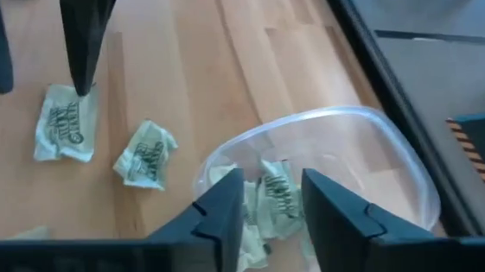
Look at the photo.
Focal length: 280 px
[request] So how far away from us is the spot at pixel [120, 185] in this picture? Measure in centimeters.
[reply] roughly 17.6 centimeters
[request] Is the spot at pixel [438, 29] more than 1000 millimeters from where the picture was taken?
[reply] yep
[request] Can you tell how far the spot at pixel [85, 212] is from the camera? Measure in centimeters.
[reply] roughly 16.4 centimeters
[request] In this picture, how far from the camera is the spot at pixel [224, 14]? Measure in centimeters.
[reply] roughly 27.6 centimeters
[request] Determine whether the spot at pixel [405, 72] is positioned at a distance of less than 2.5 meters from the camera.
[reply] yep
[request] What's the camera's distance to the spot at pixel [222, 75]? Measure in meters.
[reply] roughly 0.238 meters
